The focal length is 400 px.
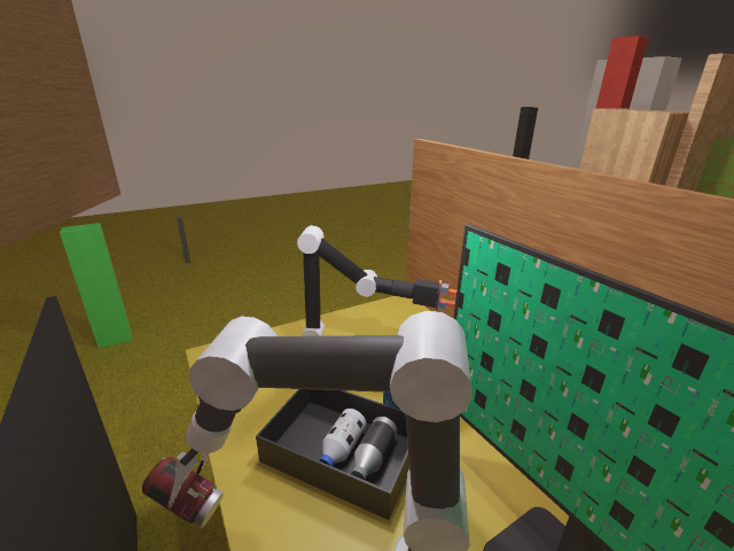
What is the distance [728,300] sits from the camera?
659mm

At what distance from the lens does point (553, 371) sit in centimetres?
56.8

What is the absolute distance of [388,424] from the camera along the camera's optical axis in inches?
34.40

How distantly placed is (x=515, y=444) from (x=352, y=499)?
1.078ft

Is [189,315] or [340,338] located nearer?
[340,338]

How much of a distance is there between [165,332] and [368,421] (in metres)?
1.871

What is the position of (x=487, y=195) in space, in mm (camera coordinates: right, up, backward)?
(330, 218, -1084)

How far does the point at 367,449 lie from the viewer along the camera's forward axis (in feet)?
2.635

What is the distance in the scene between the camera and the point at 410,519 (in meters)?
0.544

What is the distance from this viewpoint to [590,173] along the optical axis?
32.41 inches

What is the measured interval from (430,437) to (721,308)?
1.874ft

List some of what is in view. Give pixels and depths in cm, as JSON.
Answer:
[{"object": "jar", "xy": [188, 497], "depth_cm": 63.2}, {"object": "bottle", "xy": [342, 436], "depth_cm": 83.8}]

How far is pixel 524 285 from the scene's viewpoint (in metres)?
0.578

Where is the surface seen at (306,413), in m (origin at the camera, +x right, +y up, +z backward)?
(-0.148, -0.339, -0.975)

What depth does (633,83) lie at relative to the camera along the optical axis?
1.732 m

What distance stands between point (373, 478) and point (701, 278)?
712 mm

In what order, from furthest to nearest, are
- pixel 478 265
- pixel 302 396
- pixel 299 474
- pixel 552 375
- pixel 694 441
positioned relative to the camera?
pixel 302 396 > pixel 299 474 > pixel 478 265 > pixel 552 375 > pixel 694 441

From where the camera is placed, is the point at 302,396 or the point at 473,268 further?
the point at 302,396
